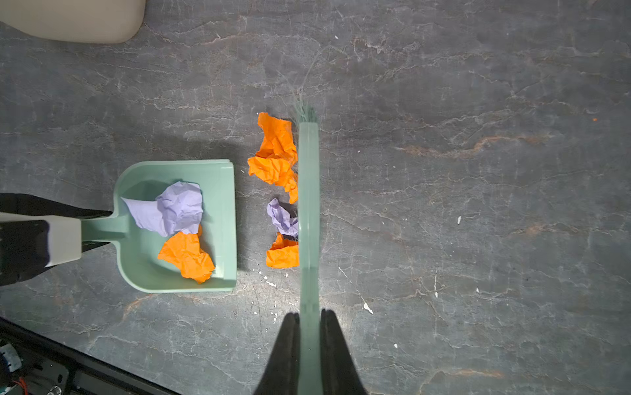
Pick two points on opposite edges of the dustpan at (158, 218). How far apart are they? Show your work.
True span ≈ 14.2 cm
Opposite edges: (157, 161), (160, 292)
Span in pixels = √((160 - 157)² + (292 - 161)²) = 131 px
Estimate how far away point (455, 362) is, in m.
0.27
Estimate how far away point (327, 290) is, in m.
0.28
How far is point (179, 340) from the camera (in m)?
0.29
